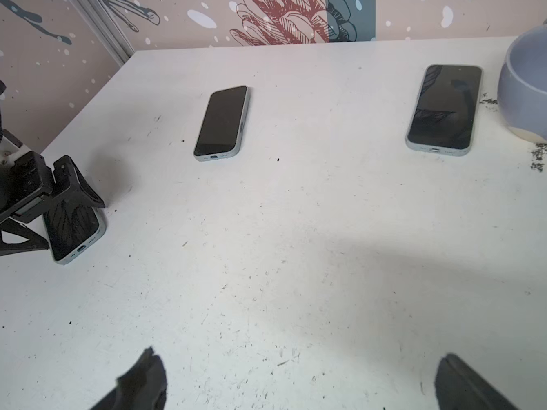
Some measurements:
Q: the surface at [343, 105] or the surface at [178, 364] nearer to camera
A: the surface at [178, 364]
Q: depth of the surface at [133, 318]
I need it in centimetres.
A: 33.3 cm
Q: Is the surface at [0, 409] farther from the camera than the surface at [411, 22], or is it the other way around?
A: the surface at [411, 22]
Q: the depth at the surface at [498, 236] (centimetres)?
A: 24.9 cm
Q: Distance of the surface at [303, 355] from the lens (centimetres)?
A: 25.3 cm
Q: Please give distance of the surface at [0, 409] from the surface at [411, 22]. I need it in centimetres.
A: 73.0 cm
